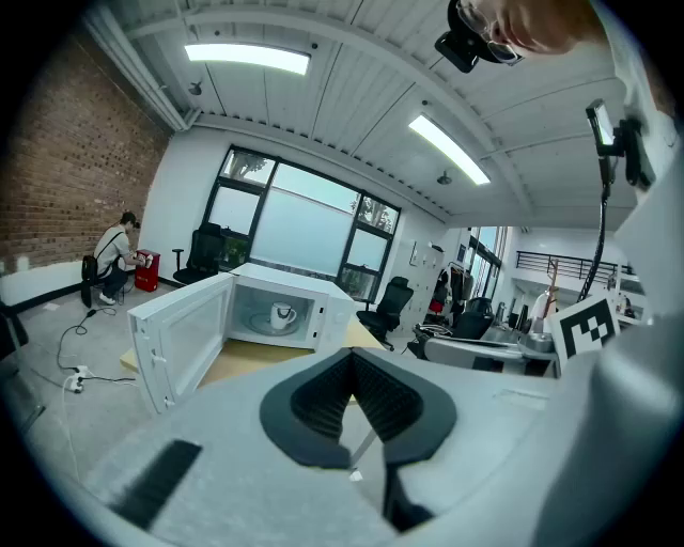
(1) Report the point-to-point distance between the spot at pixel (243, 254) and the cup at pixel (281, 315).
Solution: Measured in 3D, the distance from the spot at pixel (243, 254) to the cup at pixel (281, 315) is 8.0 ft.
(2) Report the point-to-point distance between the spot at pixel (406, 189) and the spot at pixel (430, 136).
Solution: Measured in 3D, the distance from the spot at pixel (406, 189) to the spot at pixel (430, 136) is 5.8 ft.
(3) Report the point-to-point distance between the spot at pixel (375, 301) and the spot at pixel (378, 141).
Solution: Measured in 3D, the distance from the spot at pixel (375, 301) to the spot at pixel (378, 141) is 9.5 ft.
